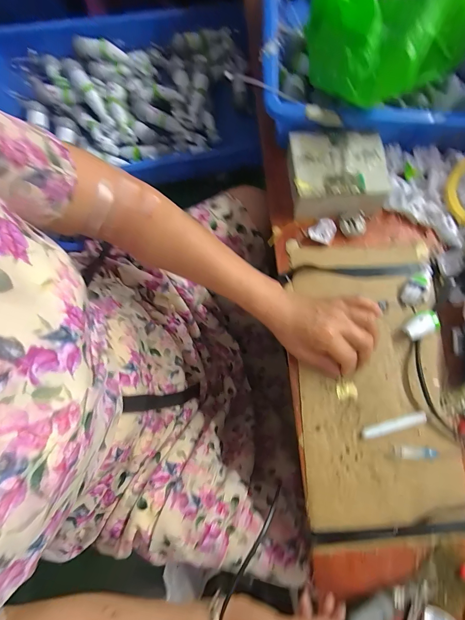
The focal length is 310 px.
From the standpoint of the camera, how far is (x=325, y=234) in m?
0.41

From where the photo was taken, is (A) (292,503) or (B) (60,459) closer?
(B) (60,459)

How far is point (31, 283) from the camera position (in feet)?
0.76

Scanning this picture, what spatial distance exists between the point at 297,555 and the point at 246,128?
804mm

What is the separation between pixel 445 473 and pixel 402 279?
24.5cm

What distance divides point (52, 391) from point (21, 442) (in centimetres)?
3.4

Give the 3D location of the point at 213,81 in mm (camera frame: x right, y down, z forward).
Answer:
(-22, -490, 744)

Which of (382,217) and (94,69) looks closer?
(382,217)

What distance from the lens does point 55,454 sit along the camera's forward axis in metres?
0.21

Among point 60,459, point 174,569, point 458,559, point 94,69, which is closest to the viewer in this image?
point 60,459

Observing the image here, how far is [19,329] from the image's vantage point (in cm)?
21.9

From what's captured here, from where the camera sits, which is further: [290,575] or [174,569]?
[174,569]

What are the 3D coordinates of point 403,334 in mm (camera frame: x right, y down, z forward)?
(224, 34, 362)

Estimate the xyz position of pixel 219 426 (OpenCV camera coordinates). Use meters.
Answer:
(-0.011, 0.194, 0.502)

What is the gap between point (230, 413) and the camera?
0.59 m

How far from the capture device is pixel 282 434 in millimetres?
569

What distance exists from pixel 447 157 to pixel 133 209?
0.44 metres

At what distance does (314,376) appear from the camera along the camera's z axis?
14.63 inches

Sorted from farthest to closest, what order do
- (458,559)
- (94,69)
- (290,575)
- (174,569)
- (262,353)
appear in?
1. (94,69)
2. (262,353)
3. (174,569)
4. (290,575)
5. (458,559)

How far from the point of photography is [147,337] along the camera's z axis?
1.568 ft

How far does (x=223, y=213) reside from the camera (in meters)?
0.51

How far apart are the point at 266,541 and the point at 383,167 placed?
510 millimetres

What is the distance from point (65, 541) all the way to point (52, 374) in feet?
1.06
